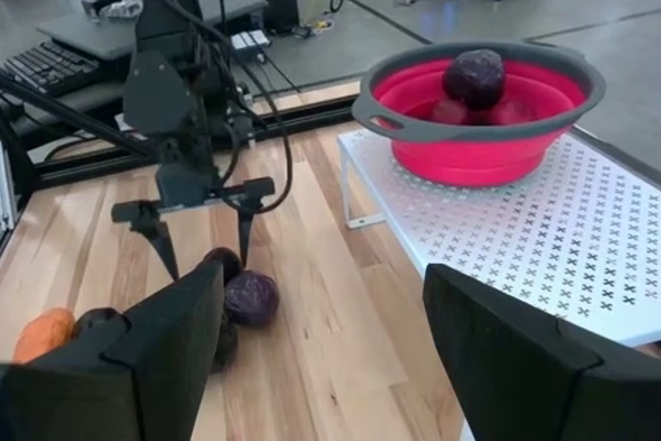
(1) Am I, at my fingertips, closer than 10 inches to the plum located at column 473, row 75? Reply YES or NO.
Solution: NO
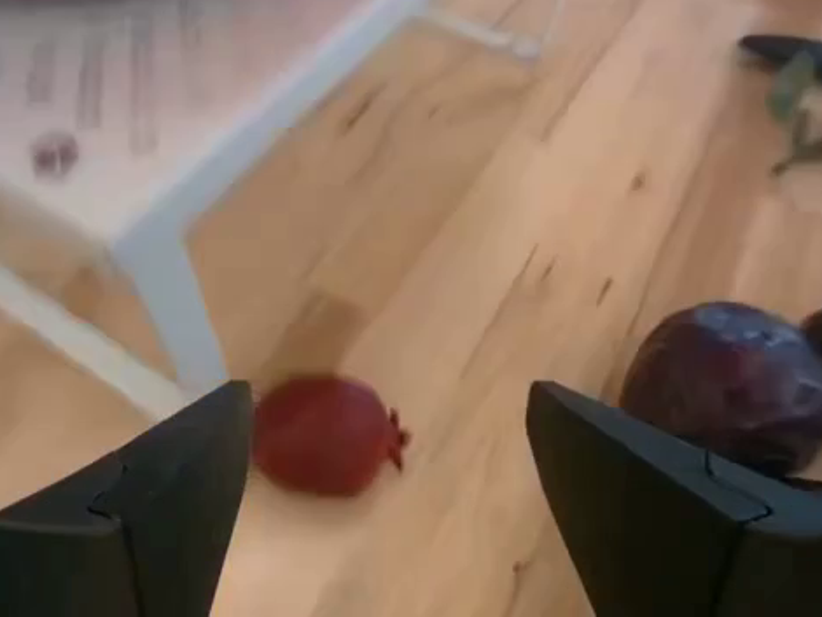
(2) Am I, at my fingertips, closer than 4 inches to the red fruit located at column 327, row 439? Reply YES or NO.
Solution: YES
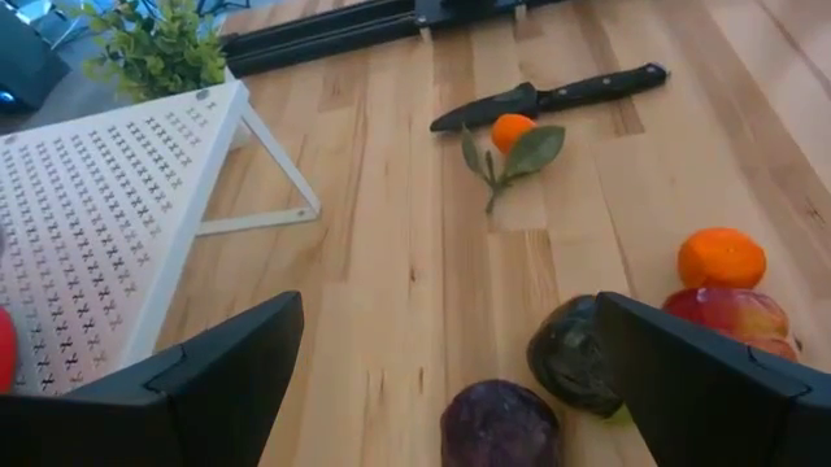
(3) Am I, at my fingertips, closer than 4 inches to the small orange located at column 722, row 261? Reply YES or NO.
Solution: NO
